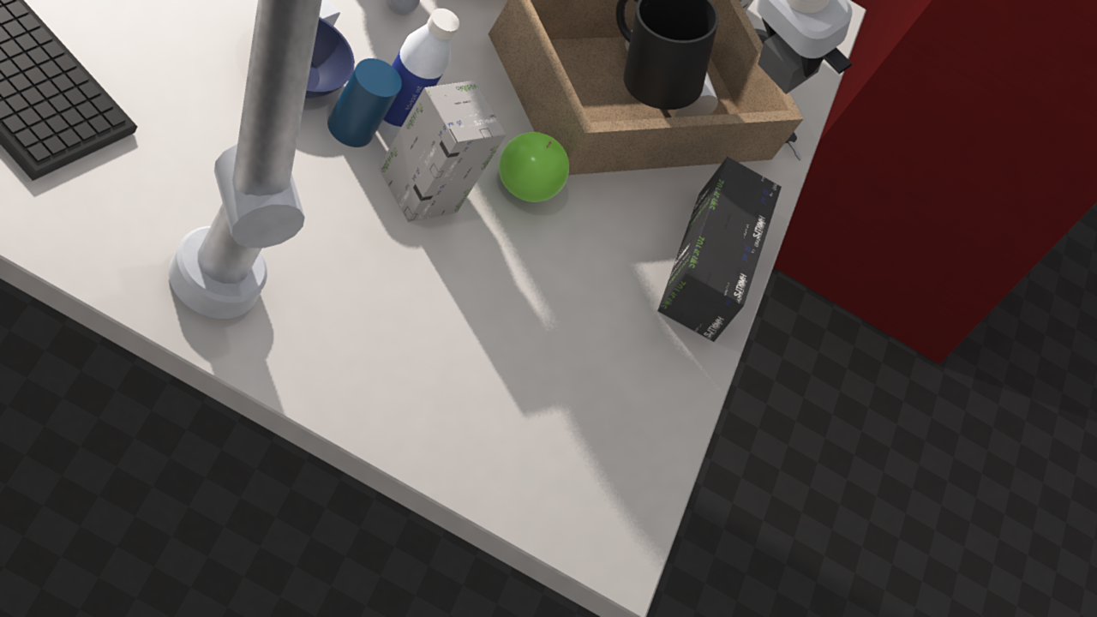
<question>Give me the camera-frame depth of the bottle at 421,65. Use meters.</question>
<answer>2.29 m.</answer>
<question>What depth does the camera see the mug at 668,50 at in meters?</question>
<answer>2.41 m.</answer>
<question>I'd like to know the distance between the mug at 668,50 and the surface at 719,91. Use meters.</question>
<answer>0.24 m.</answer>
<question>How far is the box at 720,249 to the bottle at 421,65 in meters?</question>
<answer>0.37 m.</answer>
